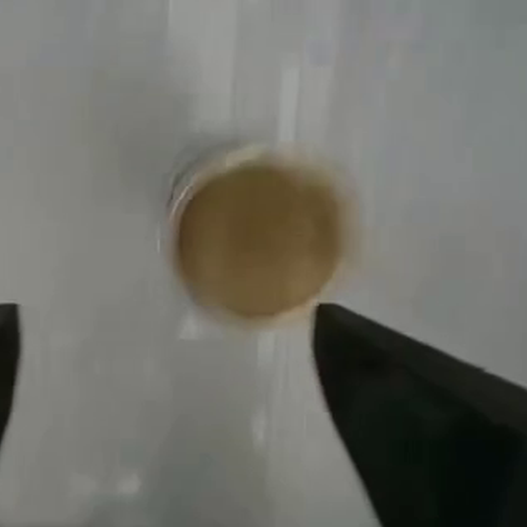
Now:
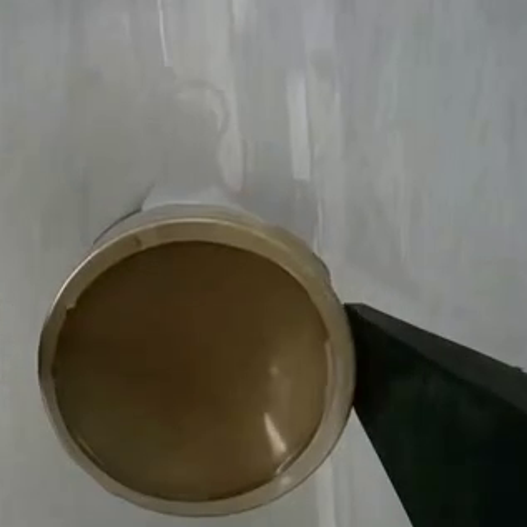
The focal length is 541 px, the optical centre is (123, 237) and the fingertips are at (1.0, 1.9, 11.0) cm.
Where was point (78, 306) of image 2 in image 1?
[193, 201]
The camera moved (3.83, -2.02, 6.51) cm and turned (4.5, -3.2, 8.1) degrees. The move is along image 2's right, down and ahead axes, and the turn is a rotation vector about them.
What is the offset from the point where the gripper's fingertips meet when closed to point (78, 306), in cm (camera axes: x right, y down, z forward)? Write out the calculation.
Match in image 1: (193, 201)
Lens distortion: small
With the camera's turn undone = (193, 201) rotated by (-4.5, 3.2, -8.1) degrees = (221, 232)
Parallax in x = 221 - 78 = 143 px
Pixels from centre = 221 - 123 = 98 px
Depth = (focal length * move right - pixels from centre * move ahead) / parallax = (541 * 3.83 - 98 * 6.51) / 143 = (2072.03 - 637.98) / 143 = 1434.05 / 143 = 10.0 cm
Right of the camera = (x - centre x) * depth / focal length = (78 - 123) * 10.0 / 541 = -0.8 cm
Down from the camera = (y - centre y) * depth / focal length = (306 - 237) * 10.0 / 541 = 1.3 cm
Offset = (right, down, depth) - fingertips = (-0.8, 1.3, 10.0) - (1.0, 1.9, 11.0) = (-1.8, -0.6, -1.0) cm
Between the fingers? yes
